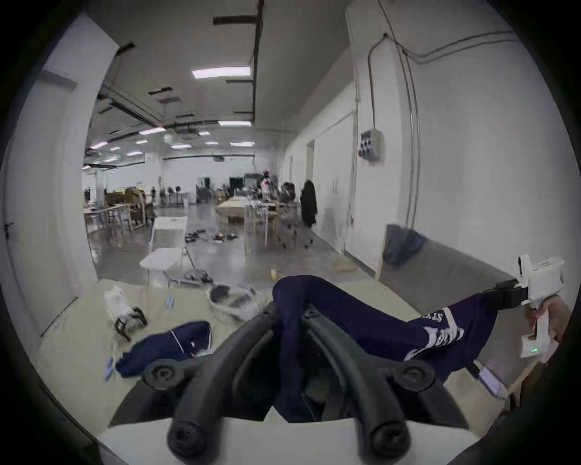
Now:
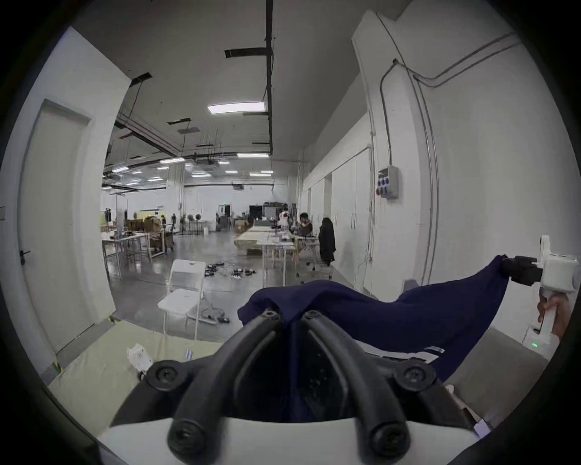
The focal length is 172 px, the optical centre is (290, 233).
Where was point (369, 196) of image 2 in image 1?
[351, 161]
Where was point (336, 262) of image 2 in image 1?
[318, 227]
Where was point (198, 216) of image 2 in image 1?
[178, 188]
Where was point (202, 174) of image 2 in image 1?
[182, 145]
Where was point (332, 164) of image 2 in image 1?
[315, 131]
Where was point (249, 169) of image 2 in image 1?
[230, 140]
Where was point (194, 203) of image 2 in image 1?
[173, 176]
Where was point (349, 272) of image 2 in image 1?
[331, 237]
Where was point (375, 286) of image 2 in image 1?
[357, 247]
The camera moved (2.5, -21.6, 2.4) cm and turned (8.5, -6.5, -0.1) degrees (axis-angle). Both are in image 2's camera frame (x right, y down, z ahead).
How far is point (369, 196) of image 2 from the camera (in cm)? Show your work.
Match in image 1: (351, 161)
Lens distortion: too large to triangulate
Estimated depth: about 243.9 cm
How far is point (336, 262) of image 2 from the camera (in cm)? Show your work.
Match in image 1: (318, 227)
Lens distortion: small
Corrected for the turn = (318, 227) rotated by (-8.5, 6.5, 0.1) degrees = (339, 253)
Shift in y = 253 - 262 = -9 px, too small to triangulate
Estimated depth: about 374.5 cm
